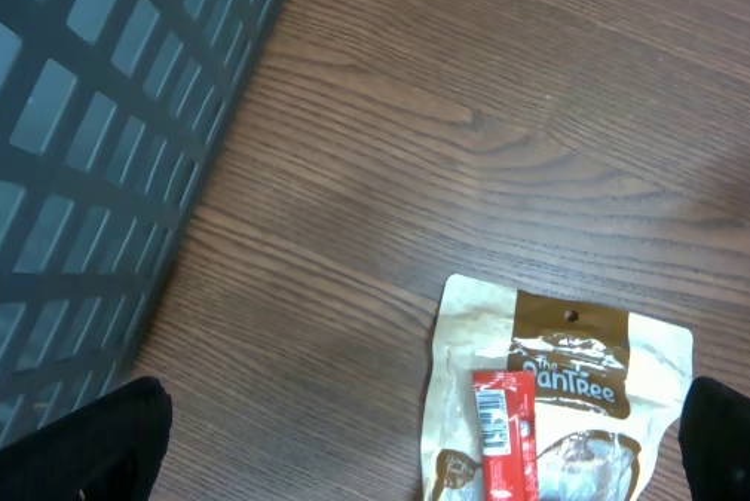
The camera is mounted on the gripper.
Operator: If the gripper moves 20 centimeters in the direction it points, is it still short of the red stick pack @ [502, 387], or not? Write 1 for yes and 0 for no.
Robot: 0
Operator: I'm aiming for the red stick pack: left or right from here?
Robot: right
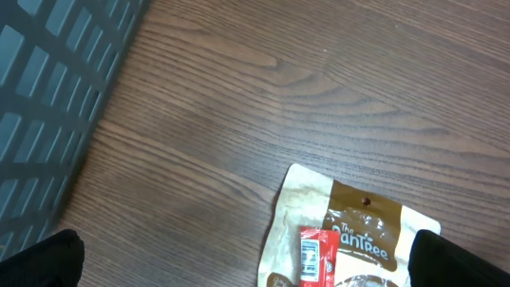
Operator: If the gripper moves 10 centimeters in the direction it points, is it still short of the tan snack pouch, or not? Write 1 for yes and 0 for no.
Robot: 1
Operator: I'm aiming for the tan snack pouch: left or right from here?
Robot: right
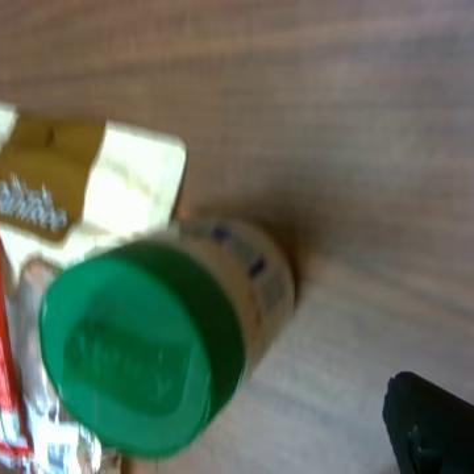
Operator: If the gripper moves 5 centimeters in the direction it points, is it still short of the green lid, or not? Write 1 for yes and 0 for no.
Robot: 0
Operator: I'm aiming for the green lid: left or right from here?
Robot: left
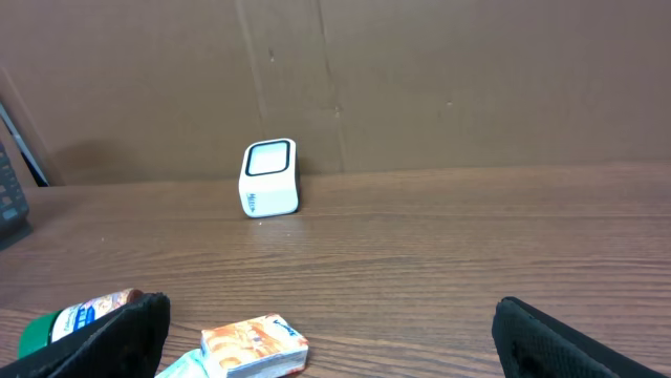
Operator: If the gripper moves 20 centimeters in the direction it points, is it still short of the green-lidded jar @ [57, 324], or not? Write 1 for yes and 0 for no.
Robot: 0
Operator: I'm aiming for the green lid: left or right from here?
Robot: left
